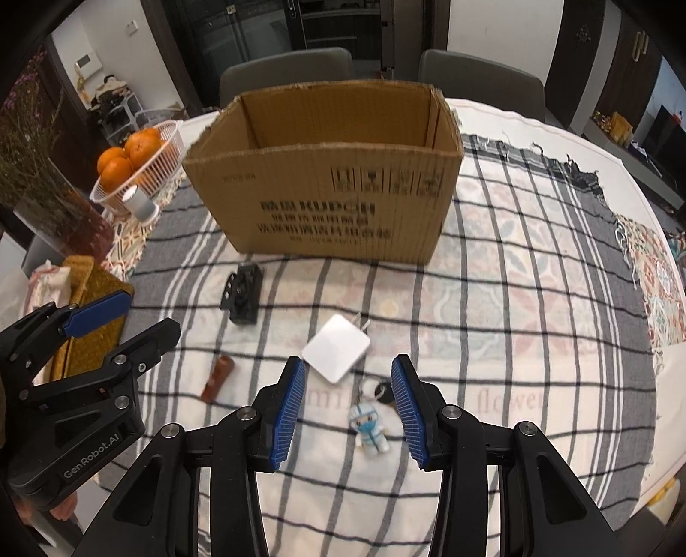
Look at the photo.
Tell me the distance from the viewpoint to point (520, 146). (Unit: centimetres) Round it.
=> 38 cm
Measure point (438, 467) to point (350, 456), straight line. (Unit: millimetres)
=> 184 mm
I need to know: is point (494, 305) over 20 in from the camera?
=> No
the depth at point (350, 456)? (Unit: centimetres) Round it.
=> 21 cm
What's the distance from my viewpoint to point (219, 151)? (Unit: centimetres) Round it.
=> 23 cm
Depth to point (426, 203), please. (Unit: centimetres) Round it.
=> 19 cm
